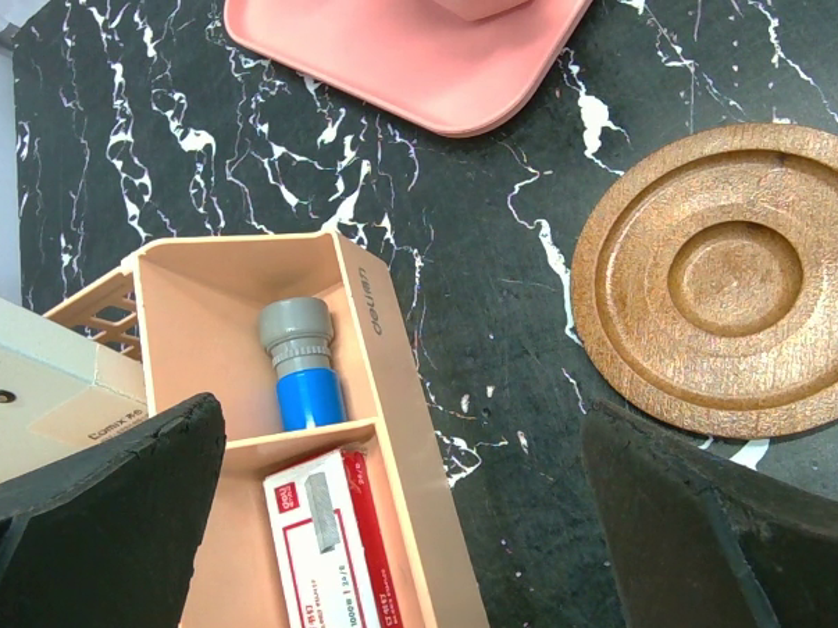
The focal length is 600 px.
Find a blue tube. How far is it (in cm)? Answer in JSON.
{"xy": [309, 388], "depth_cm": 25.3}
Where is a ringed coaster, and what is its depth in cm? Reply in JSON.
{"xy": [758, 256], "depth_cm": 20.2}
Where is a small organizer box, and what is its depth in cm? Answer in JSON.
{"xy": [168, 309], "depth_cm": 22.9}
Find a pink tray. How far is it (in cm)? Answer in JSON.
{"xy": [448, 70], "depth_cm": 28.2}
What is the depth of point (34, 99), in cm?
47.0
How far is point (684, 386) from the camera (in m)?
0.20
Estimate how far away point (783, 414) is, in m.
0.19
